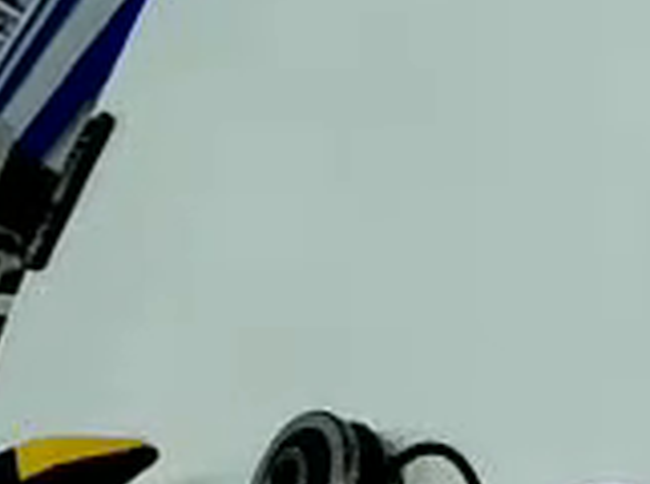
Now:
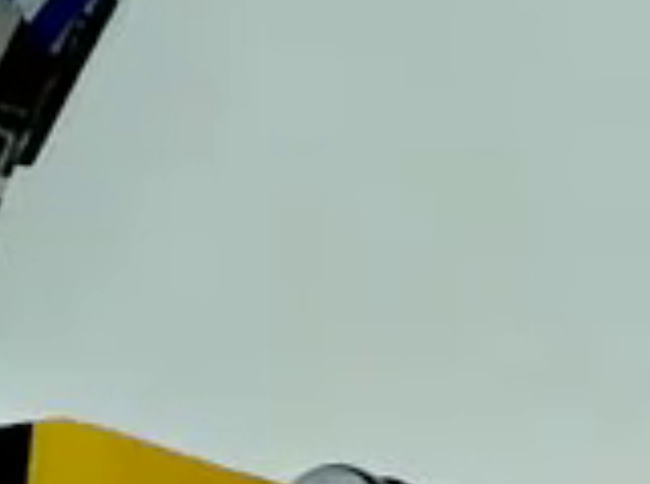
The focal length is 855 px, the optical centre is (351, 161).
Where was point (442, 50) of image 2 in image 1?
[384, 142]
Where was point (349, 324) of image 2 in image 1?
[324, 337]
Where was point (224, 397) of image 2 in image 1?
[234, 407]
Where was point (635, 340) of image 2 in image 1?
[503, 309]
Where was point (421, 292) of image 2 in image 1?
[372, 306]
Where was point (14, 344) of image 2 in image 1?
[43, 413]
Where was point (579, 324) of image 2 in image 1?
[470, 306]
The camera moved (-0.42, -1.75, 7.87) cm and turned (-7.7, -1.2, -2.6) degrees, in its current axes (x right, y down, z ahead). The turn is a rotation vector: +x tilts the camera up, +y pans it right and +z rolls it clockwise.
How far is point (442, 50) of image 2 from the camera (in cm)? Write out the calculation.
Match in image 1: (384, 142)
Lens distortion: small
Corrected for the turn = (384, 142) rotated by (7.7, 1.2, 2.6) degrees = (406, 28)
Disparity in x = 406 − 442 = -36 px
Pixels from centre = 406 − 351 = 55 px
Depth = (focal length × move right − pixels from centre × move ahead) ÷ disparity = (855 × (-0.42) − 55 × 7.87) ÷ (-36) = (-359.1 − 432.85) ÷ (-36) = -791.95 ÷ (-36) = 22.0 cm
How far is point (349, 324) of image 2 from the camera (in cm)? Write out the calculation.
Match in image 1: (324, 337)
Lens distortion: small
Corrected for the turn = (324, 337) rotated by (7.7, 1.2, 2.6) degrees = (337, 219)
Disparity in y = 219 − 324 = -105 px
Pixels from centre = 219 − 161 = 58 px
Depth = (focal length × move down − pixels from centre × move ahead) ÷ disparity = (855 × (-1.75) − 58 × 7.87) ÷ (-105) = (-1496.25 − 456.46) ÷ (-105) = -1952.71 ÷ (-105) = 18.6 cm
